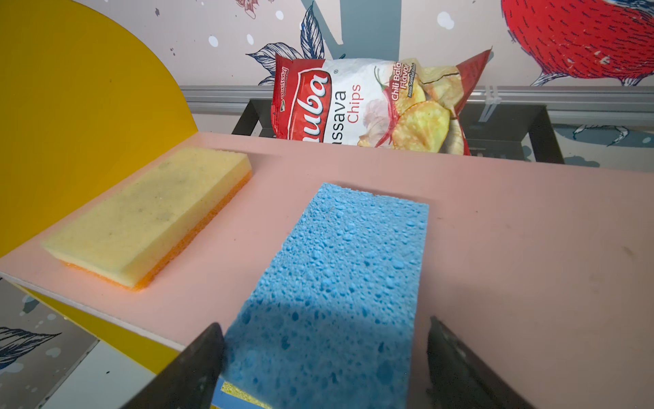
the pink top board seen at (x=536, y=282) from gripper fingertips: 11 centimeters
